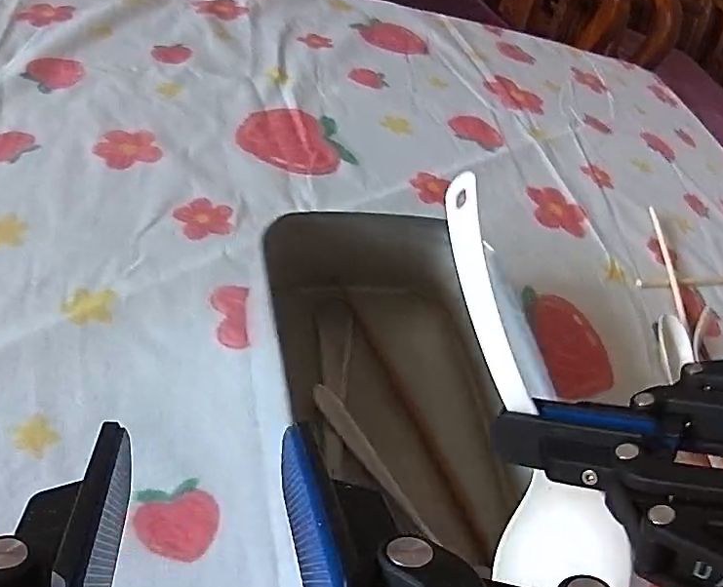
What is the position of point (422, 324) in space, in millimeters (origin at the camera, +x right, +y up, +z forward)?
(34, -17, 331)

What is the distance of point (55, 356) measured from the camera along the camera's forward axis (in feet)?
0.824

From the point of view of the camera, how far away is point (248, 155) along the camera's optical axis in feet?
1.272

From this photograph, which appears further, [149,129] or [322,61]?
[322,61]

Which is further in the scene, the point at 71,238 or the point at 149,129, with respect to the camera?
the point at 149,129

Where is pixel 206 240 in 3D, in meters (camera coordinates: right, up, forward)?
(-0.086, 0.030, 0.327)

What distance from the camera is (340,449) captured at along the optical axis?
10.42 inches

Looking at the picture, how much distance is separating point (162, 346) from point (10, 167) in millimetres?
168

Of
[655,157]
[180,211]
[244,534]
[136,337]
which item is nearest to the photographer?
[244,534]

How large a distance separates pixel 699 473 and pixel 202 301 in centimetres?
24.0

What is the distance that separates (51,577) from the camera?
0.070 meters

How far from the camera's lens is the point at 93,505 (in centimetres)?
8.7

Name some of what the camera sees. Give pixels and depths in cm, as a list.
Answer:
- white spoon [486, 309]: 19.7 cm
- tray [306, 221]: 28.3 cm

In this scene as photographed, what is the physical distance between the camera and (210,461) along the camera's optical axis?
0.244 meters

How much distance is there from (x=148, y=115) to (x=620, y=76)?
2.140 feet

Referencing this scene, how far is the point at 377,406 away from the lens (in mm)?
286

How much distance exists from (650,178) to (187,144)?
1.473 ft

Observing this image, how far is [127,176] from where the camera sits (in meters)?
0.344
